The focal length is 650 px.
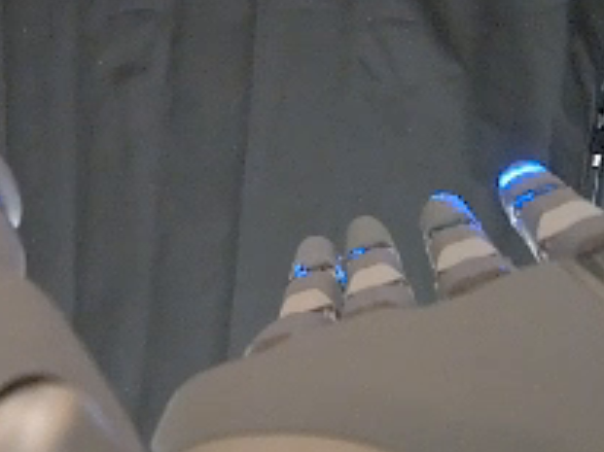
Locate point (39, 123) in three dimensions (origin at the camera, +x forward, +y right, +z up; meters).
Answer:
(0.707, -0.307, 0.109)

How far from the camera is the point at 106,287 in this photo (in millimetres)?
784

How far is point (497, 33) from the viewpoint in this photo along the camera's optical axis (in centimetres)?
72.3

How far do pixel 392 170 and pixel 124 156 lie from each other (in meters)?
0.309

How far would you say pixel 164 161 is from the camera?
0.735 metres

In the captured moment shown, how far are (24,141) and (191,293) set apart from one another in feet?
0.855

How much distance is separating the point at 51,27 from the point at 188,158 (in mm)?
206

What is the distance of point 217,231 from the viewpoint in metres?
0.767

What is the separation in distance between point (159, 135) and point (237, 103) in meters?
0.097

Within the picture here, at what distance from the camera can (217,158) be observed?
738mm

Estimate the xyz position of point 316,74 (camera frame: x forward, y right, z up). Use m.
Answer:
(0.715, 0.013, 0.156)

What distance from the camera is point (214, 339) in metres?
0.811

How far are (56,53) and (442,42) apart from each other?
425mm

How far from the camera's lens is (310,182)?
756mm

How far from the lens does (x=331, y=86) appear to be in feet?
2.365

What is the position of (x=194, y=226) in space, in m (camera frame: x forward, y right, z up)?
(0.763, -0.132, 0.002)

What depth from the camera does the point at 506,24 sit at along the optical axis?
28.37 inches
